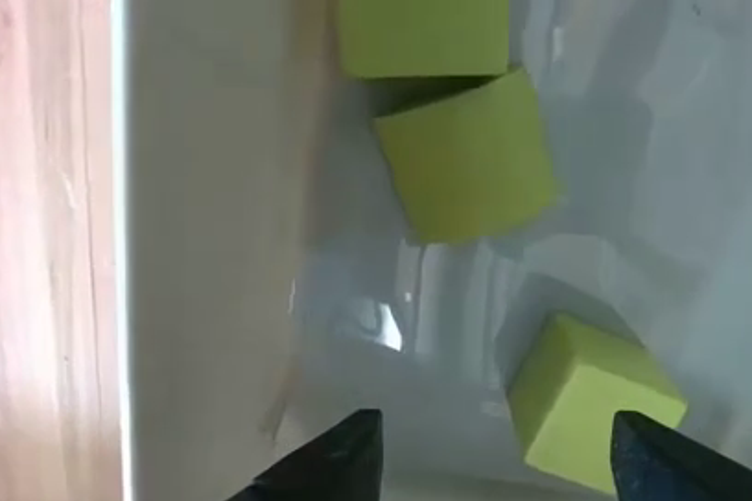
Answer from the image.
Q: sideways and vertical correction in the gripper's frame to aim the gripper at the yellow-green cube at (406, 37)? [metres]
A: It's 0.018 m left and 0.069 m up.
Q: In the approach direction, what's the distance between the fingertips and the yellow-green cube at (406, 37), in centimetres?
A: That'd be 1.6 cm.
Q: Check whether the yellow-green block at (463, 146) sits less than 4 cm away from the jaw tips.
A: Nope
